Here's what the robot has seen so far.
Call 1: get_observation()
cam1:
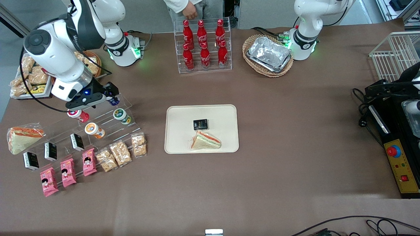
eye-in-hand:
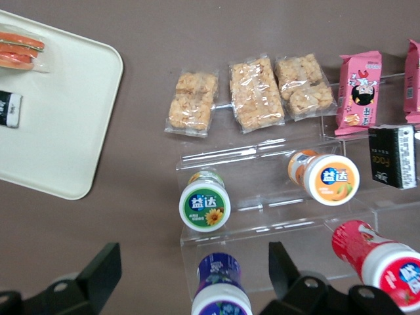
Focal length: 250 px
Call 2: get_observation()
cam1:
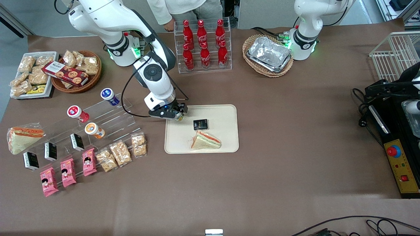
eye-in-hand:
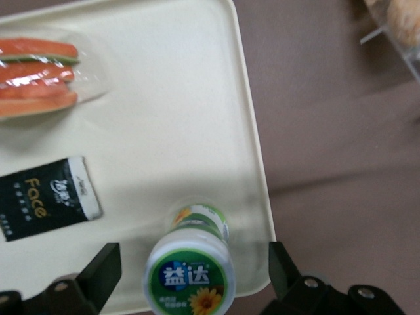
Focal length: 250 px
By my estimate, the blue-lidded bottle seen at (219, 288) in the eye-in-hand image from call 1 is 22 cm from the camera.
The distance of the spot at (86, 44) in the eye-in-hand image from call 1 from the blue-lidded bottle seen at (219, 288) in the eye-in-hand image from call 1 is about 42 cm.
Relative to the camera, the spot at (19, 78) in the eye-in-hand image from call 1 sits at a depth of 42 cm.
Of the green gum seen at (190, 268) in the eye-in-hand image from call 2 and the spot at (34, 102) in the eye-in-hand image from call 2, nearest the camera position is the green gum seen at (190, 268) in the eye-in-hand image from call 2.
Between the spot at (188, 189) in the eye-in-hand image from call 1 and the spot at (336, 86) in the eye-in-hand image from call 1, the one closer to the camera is the spot at (188, 189) in the eye-in-hand image from call 1.
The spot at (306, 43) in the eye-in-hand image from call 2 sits 21 cm from the camera.
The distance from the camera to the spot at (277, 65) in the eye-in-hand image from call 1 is 40 cm.
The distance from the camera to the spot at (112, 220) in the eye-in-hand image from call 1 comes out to 44 cm.
